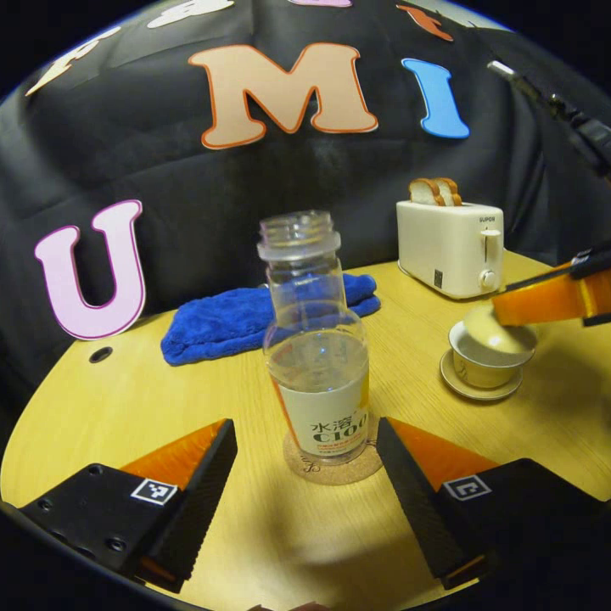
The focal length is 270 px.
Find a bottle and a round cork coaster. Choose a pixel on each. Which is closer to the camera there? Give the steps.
Bottle: pixel (315, 338), depth ≈ 12.6 cm
Round cork coaster: pixel (360, 468), depth ≈ 16.4 cm
Depths: 12.6 < 16.4
Answer: bottle
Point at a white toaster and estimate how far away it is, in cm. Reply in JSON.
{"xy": [451, 234], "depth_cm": 33.7}
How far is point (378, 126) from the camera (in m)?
0.425
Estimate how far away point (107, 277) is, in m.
0.458
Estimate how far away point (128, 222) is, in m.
0.411
